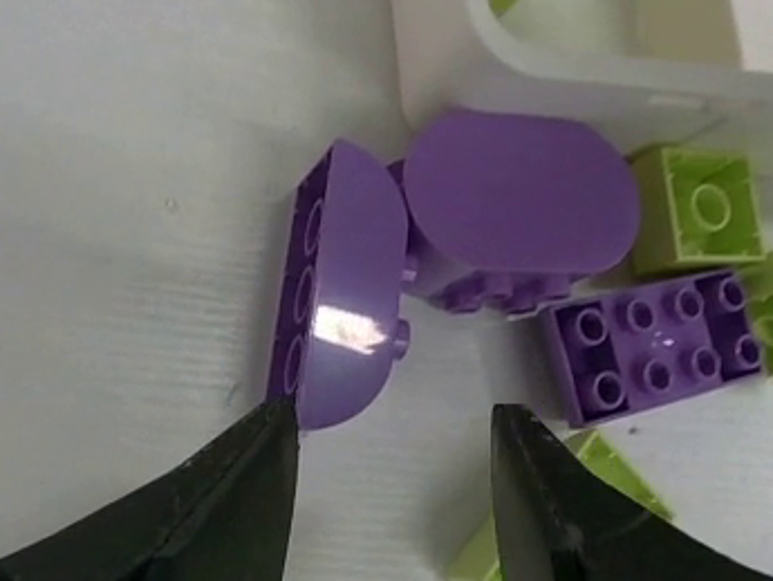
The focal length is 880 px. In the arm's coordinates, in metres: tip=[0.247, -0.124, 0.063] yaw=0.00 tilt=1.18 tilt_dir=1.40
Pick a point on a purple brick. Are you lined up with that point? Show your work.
Purple brick: pixel (520, 203)
Where the gripper would land if it went straight down: (309, 460)
Gap right in the picture ≈ 0.040 m
Gap up in the picture ≈ 0.058 m
Picture right, in the arm's axes = (cos(yaw), sin(yaw)) = (cos(0.00), sin(0.00)) = (1.000, 0.000)
Picture up, in the arm's axes = (-sin(yaw), cos(yaw)) = (0.000, 1.000)
Move = gap right × picture right + gap up × picture up = 0.040 × (1.000, 0.000) + 0.058 × (0.000, 1.000) = (0.040, 0.058) m
New position = tip + move = (0.247, -0.124) + (0.040, 0.058) = (0.287, -0.066) m
Distance to move = √(0.040² + 0.058²) = 0.070 m
Lined up (within 0.02 m)? 0.070 ≥ 0.02, so no
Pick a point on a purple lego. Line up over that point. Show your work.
Purple lego: pixel (341, 335)
Where the gripper would land if it went straight down: (309, 460)
Gap right in the picture ≈ -0.003 m
Gap up in the picture ≈ 0.022 m
Picture right, in the arm's axes = (cos(yaw), sin(yaw)) = (cos(0.00), sin(0.00)) = (1.000, 0.000)
Picture up, in the arm's axes = (-sin(yaw), cos(yaw)) = (0.000, 1.000)
Move = gap right × picture right + gap up × picture up = -0.003 × (1.000, 0.000) + 0.022 × (0.000, 1.000) = (-0.003, 0.022) m
New position = tip + move = (0.247, -0.124) + (-0.003, 0.022) = (0.244, -0.102) m
Distance to move = √((-0.003)² + 0.022²) = 0.022 m
Lined up before the move (within 0.02 m)? 0.022 ≥ 0.02, so no
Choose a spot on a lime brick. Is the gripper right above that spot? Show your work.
Lime brick: pixel (695, 191)
Where the gripper would land if it went straight down: (309, 460)
Gap right in the picture ≈ 0.100 m
Gap up in the picture ≈ 0.075 m
Picture right, in the arm's axes = (cos(yaw), sin(yaw)) = (cos(0.00), sin(0.00)) = (1.000, 0.000)
Picture up, in the arm's axes = (-sin(yaw), cos(yaw)) = (0.000, 1.000)
Move = gap right × picture right + gap up × picture up = 0.100 × (1.000, 0.000) + 0.075 × (0.000, 1.000) = (0.100, 0.075) m
New position = tip + move = (0.247, -0.124) + (0.100, 0.075) = (0.347, -0.049) m
Distance to move = √(0.100² + 0.075²) = 0.125 m
Lined up (within 0.02 m)? 0.125 ≥ 0.02, so no
